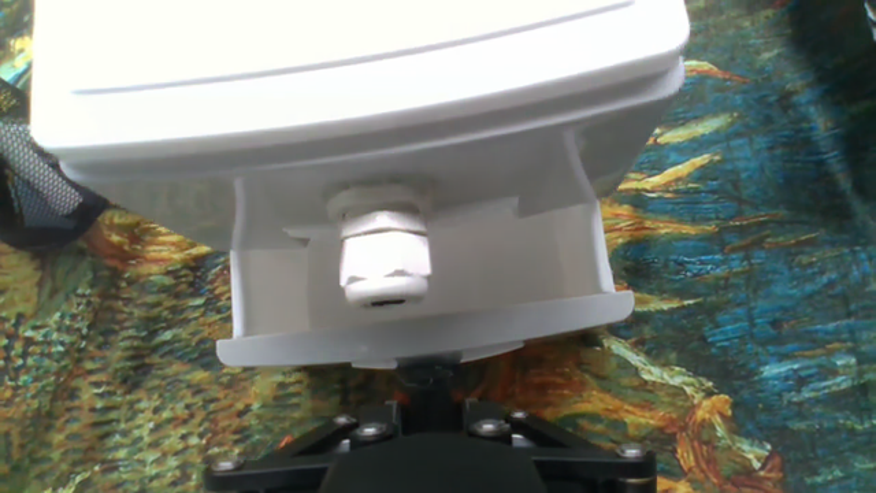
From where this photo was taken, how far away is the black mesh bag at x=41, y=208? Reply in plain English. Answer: Somewhere near 13.8 inches.
